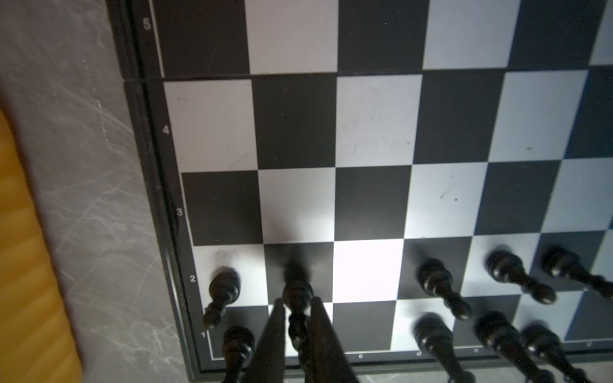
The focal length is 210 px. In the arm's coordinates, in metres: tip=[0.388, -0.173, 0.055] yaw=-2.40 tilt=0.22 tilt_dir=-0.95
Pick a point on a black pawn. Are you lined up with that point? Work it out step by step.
Black pawn: pixel (297, 294)
Going straight down, the gripper lands at: (296, 301)
Error right in the image ≈ 0.000 m
Error up in the image ≈ 0.000 m
Image right, in the arm's axes = (cos(yaw), sin(yaw)) = (cos(-2.40), sin(-2.40)) = (-0.737, -0.675)
Image up, in the arm's axes = (-sin(yaw), cos(yaw)) = (0.675, -0.737)
Move = error right × image right + error up × image up = 0.000 × (-0.737, -0.675) + 0.000 × (0.675, -0.737) = (0.000, 0.000) m
Target = tip + move = (0.388, -0.173) + (0.000, 0.000) = (0.388, -0.173) m
Length of the move = √(0.000² + 0.000²) = 0.000 m
Lined up (within 0.02 m)? 0.000 < 0.02, so yes
